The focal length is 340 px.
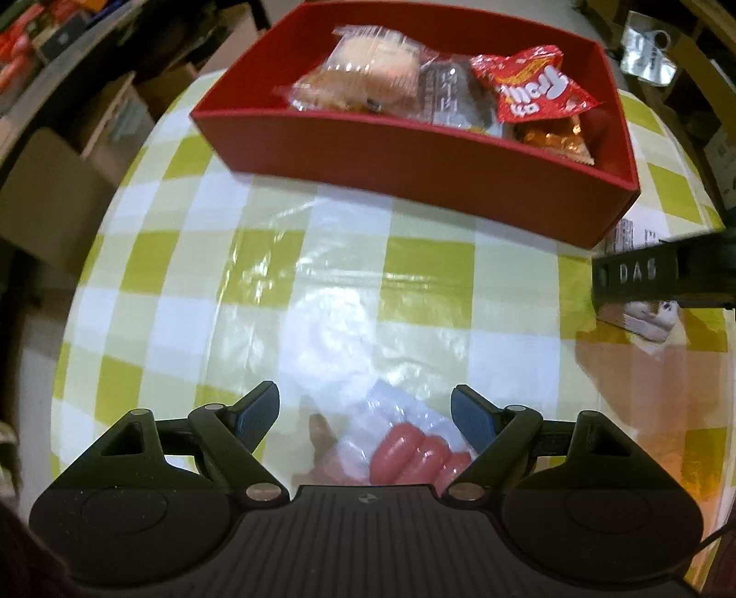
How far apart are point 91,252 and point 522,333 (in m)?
0.38

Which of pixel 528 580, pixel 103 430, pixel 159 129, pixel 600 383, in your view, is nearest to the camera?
pixel 528 580

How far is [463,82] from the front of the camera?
0.701ft

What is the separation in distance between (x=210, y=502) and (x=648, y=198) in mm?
315

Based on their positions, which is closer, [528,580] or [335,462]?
[528,580]

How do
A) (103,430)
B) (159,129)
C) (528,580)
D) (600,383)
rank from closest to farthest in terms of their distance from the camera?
(528,580) → (600,383) → (103,430) → (159,129)

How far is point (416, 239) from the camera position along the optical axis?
0.21 m

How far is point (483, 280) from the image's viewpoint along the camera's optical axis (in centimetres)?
19.5

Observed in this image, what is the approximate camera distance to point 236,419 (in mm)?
101

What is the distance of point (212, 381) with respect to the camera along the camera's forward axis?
0.20 meters

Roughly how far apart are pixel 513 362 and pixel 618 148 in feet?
0.48

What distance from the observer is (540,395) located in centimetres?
17.1

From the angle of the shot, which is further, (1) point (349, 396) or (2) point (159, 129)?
(2) point (159, 129)

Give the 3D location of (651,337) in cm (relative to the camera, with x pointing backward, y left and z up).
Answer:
(-15.9, -17.6, -1.6)

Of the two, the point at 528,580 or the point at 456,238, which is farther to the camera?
the point at 456,238

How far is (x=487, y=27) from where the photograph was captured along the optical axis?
8.07 inches

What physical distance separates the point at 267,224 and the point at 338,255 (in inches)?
2.34

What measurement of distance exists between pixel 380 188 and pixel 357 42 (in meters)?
0.11

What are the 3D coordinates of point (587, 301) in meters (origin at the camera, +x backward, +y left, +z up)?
(-0.181, -0.136, 0.006)

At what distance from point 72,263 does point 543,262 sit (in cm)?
42.0

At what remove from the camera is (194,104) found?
0.976 ft

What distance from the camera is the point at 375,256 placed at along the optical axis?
20.9 cm

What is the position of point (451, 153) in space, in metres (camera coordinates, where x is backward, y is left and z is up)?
(-0.162, -0.044, 0.082)
